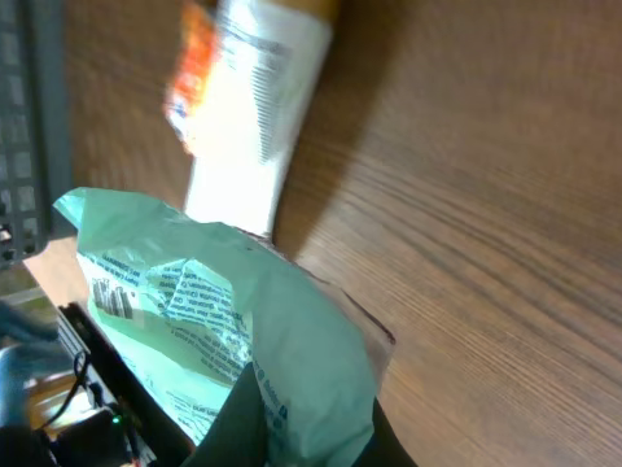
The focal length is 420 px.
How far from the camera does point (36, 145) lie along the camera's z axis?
426 millimetres

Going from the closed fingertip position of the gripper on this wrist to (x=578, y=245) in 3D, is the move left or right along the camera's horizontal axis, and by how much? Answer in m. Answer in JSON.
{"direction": "right", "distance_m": 0.105}

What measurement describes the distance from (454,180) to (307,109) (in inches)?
3.56

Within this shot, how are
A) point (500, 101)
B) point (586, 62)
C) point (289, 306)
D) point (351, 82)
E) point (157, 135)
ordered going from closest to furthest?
point (289, 306) → point (586, 62) → point (500, 101) → point (351, 82) → point (157, 135)

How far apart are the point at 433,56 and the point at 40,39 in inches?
15.68

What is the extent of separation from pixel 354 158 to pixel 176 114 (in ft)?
0.417

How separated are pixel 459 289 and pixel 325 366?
13.5 cm

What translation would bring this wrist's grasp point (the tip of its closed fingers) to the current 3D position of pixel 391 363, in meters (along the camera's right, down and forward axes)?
(0.048, 0.036, 0.136)

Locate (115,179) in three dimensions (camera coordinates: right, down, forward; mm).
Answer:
(-189, -52, 399)

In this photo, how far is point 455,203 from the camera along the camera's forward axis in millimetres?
190

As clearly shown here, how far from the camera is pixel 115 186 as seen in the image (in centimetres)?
40.2

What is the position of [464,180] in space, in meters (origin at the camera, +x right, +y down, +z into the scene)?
(0.067, -0.023, 0.185)

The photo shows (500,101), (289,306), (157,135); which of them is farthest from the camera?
(157,135)

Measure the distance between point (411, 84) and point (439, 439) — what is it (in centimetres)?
17.8

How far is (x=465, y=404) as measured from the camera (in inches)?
8.15

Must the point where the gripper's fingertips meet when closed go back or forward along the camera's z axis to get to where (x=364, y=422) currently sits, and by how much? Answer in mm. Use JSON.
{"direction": "back", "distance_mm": 28}

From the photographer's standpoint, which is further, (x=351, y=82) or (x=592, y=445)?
(x=351, y=82)

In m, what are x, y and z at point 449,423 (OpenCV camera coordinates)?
(0.070, 0.096, 0.215)

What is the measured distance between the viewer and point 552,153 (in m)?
0.161

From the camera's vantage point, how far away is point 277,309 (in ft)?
0.284

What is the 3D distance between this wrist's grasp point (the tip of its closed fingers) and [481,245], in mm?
124

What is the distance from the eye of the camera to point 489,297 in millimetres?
189

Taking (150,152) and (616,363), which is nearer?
(616,363)

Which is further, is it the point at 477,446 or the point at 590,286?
the point at 477,446

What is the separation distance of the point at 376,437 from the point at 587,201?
0.139 m

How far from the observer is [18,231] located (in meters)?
0.440

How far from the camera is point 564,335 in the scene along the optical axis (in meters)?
0.172
